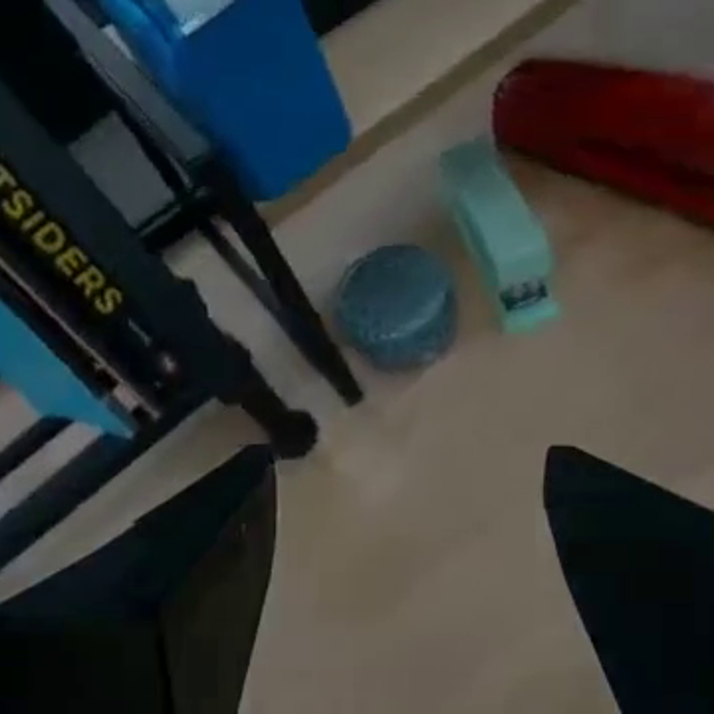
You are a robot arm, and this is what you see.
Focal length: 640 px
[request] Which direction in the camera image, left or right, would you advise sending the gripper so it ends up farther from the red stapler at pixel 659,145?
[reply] left
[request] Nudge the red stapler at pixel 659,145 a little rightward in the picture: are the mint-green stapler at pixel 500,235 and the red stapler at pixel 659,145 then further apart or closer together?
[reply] further apart
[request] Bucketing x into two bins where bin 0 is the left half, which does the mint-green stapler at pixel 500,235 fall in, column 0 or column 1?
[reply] column 1
